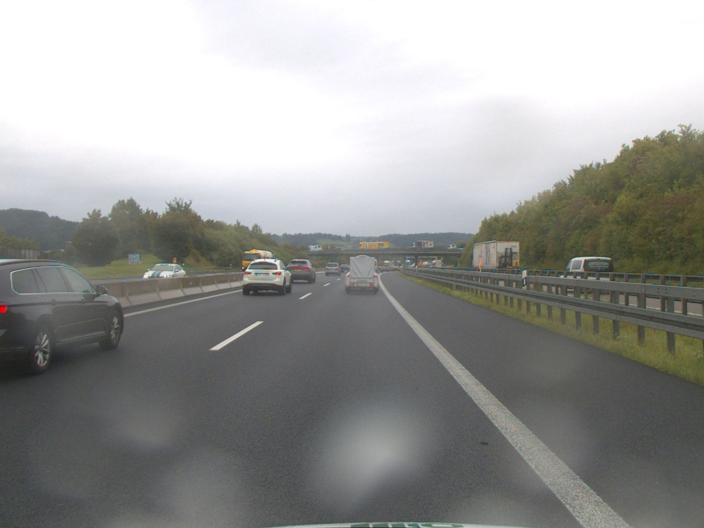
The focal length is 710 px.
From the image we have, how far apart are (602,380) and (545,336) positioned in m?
5.51

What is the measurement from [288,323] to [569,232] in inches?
2520

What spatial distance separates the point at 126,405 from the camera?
297 inches

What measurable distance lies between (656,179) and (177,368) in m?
56.7

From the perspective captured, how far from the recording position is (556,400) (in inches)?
320

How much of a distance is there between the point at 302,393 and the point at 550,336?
26.7 feet

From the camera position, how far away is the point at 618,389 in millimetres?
8803

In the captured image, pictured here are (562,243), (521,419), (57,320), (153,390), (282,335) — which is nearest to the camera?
(521,419)

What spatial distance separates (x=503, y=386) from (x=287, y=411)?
288 centimetres

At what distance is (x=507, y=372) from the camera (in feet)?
32.6

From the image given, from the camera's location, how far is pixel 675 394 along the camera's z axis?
27.9 ft

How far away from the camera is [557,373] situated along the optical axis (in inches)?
395

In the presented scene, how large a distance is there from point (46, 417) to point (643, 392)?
6.67 m

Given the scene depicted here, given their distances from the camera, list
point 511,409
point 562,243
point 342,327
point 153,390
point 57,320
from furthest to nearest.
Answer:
point 562,243 > point 342,327 > point 57,320 > point 153,390 > point 511,409

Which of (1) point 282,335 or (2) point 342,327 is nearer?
(1) point 282,335

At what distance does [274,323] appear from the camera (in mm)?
17361

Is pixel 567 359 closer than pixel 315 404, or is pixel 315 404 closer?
pixel 315 404

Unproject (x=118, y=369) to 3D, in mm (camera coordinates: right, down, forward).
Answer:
(-3276, 1409, 10061)

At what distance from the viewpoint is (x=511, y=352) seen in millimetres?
12217

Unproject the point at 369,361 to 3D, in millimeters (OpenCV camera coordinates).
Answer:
(269, 1432, 10961)

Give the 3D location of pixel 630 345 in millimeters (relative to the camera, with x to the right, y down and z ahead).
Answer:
(5087, 1423, 12871)

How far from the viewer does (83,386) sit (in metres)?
8.60

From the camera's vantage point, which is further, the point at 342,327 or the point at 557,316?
the point at 557,316
